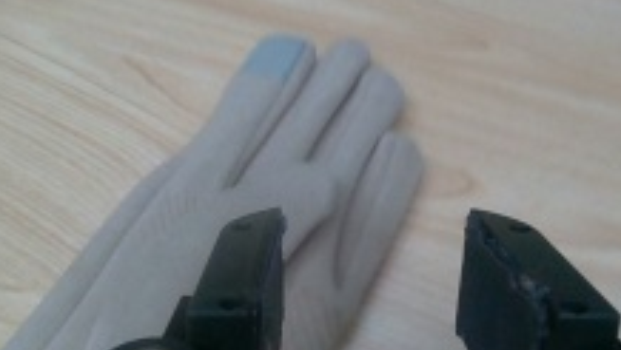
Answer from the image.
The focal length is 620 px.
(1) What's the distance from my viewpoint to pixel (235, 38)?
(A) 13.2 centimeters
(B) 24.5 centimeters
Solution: (B) 24.5 centimeters
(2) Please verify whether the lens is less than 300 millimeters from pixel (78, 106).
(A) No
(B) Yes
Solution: (B) Yes
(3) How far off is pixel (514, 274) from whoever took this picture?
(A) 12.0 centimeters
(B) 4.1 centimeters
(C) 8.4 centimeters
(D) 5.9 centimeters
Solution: (C) 8.4 centimeters
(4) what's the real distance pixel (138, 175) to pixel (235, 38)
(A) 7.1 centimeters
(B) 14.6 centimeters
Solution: (A) 7.1 centimeters
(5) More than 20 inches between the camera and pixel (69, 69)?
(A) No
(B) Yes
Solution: (A) No
